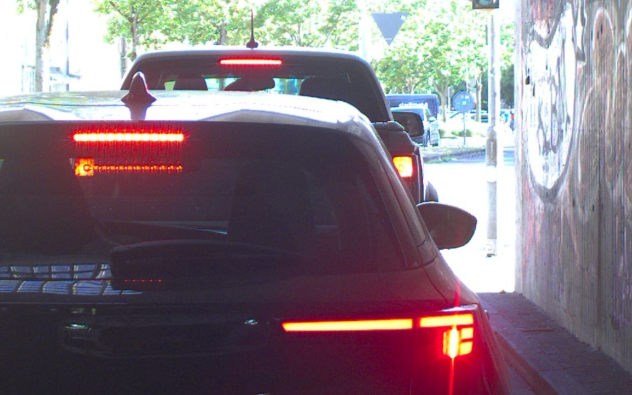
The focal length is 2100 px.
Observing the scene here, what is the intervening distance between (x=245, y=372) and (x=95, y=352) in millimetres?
314

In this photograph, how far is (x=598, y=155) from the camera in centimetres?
1267

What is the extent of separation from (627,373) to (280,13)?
68181 millimetres

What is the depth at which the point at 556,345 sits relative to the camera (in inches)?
497

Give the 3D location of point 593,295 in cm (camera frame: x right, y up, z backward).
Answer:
(168, -59, -1275)

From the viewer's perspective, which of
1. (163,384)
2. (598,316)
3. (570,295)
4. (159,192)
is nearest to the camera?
(163,384)

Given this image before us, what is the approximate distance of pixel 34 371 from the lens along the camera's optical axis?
4.33 meters

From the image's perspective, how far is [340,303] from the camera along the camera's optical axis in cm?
442

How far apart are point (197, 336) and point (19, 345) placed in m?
0.37

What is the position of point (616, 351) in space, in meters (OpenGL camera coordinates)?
(1.70, -0.87, -11.93)

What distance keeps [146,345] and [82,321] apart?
15 cm

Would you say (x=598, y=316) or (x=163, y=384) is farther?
(x=598, y=316)

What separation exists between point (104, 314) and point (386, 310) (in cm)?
59

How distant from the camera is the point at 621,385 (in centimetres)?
1082

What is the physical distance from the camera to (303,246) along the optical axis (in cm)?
456

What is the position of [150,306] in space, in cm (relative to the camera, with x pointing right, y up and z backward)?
(-34, -23, -439)

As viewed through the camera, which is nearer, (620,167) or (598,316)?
(620,167)

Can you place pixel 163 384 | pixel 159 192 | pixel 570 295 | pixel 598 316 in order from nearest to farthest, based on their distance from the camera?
pixel 163 384 → pixel 159 192 → pixel 598 316 → pixel 570 295

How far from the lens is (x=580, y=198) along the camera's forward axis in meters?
13.5

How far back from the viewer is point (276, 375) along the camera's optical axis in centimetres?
429

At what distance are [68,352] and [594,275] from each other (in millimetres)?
8577

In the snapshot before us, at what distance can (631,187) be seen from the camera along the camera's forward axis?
37.6ft

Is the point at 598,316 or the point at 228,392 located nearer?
the point at 228,392
